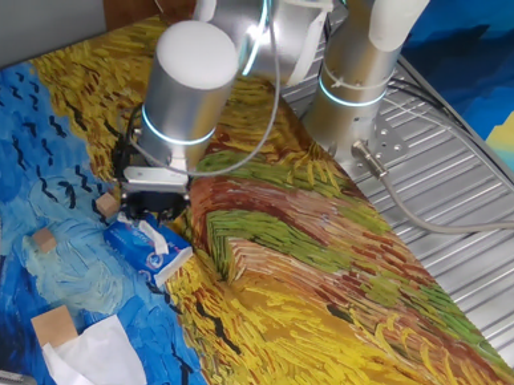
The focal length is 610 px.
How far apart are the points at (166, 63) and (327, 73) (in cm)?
50.5
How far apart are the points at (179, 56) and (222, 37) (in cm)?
5.1
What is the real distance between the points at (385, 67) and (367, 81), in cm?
3.8
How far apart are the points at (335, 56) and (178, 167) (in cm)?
40.0
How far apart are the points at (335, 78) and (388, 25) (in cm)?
15.8
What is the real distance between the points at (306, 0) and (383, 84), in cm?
38.3
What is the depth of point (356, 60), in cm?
101.8
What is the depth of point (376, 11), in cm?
91.2
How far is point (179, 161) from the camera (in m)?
0.82
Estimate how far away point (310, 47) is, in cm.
77.8
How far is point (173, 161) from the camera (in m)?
0.82
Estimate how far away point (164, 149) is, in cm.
79.9
